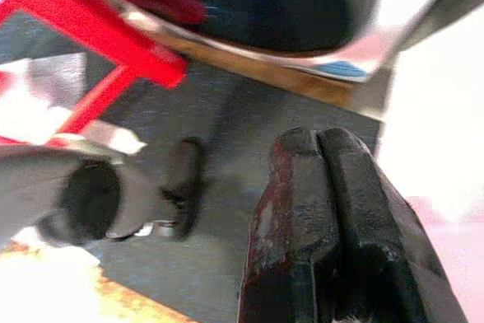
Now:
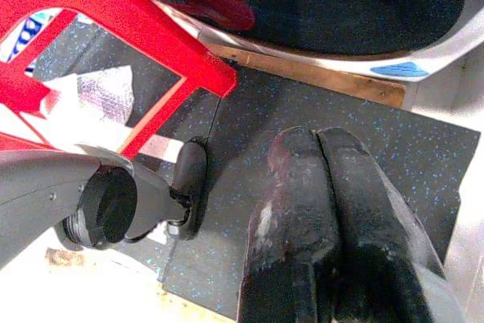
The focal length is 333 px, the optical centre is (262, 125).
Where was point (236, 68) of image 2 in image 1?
[184, 61]
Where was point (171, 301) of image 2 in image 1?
[112, 288]
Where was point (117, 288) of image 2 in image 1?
[59, 274]
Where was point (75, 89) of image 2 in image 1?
[26, 74]
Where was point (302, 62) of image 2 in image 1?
[248, 57]
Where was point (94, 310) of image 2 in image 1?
[34, 295]
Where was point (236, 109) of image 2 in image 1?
[183, 100]
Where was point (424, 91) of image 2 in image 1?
[371, 92]
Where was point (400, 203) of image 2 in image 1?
on the gripper
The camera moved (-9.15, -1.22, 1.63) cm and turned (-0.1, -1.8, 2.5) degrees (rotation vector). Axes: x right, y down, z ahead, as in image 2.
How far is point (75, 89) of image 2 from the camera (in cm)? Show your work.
In image 1: (26, 74)
Lens distortion: small
Without the rotation = (26, 74) rotated by (0.1, 1.8, -2.5) degrees = (39, 84)
Shift in x = 39 − 75 = -36 px
Pixels from centre = 39 − 262 = -223 px
Depth = (focal length × move right − pixels from centre × move ahead) / shift = (333 × (-9.15) − (-223) × 1.63) / (-36) = (-3046.95 − (-363.49)) / (-36) = -2683.46 / (-36) = 74.5 cm
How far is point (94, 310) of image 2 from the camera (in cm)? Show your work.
In image 1: (34, 295)
Lens distortion: small
Without the rotation = (34, 295) rotated by (0.1, 1.8, -2.5) degrees = (57, 300)
Shift in x = 57 − 94 = -37 px
Pixels from centre = 57 − 262 = -205 px
Depth = (focal length × move right − pixels from centre × move ahead) / shift = (333 × (-9.15) − (-205) × 1.63) / (-37) = (-3046.95 − (-334.15)) / (-37) = -2712.8 / (-37) = 73.3 cm
